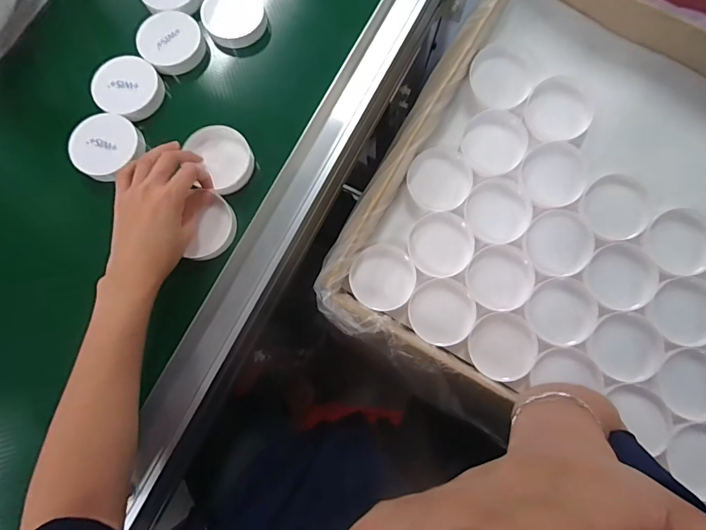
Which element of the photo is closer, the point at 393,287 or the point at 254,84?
the point at 393,287

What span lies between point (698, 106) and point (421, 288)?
38.1cm

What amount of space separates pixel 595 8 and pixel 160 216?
533 mm

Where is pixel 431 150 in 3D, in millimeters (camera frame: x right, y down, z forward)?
(101, -144, 504)

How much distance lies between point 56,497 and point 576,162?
0.596m

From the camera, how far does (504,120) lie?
1.554ft

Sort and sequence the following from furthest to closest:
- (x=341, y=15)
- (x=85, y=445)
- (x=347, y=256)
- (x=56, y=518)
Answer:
(x=341, y=15), (x=347, y=256), (x=85, y=445), (x=56, y=518)

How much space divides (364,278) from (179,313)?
0.213 metres

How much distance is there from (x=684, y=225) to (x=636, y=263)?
72 mm

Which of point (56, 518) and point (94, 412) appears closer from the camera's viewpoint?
point (56, 518)

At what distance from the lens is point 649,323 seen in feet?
1.426

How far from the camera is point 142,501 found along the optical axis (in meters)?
0.420

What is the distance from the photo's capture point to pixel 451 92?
1.563 feet

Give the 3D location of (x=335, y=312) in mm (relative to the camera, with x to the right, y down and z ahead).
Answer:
(-18, 52, 447)

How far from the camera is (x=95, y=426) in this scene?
0.356 m

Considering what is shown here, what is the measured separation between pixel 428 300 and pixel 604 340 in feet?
0.678

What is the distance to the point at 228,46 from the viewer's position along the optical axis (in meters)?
0.540

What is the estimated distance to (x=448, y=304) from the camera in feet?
1.553

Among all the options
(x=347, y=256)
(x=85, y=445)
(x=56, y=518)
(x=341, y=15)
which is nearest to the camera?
(x=56, y=518)

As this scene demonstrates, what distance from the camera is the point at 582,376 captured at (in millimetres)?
437

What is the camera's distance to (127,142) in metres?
0.494

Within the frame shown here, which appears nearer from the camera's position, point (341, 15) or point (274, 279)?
point (274, 279)

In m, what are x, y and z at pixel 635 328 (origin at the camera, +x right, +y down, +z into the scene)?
(0.324, 0.073, 0.441)
